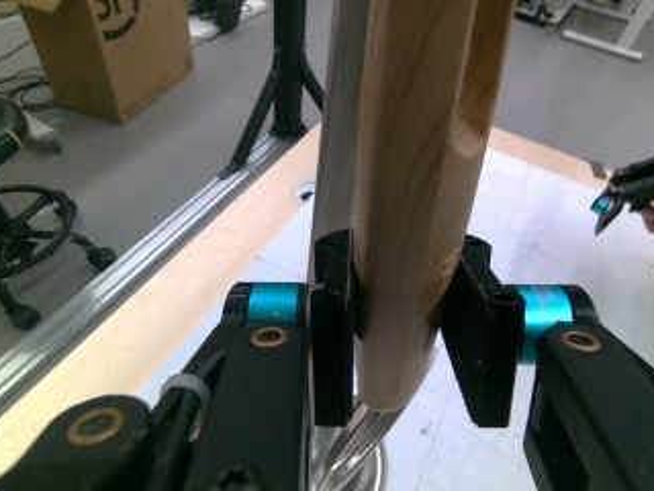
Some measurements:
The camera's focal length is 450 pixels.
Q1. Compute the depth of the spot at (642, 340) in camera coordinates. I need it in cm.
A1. 49.0 centimeters

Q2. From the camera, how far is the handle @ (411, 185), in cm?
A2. 7.2 centimeters

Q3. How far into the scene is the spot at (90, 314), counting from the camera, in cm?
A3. 117.8 centimeters

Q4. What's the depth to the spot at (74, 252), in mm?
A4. 1319 millimeters

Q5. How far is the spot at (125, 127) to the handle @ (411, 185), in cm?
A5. 188.0 centimeters

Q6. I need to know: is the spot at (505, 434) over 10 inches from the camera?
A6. yes

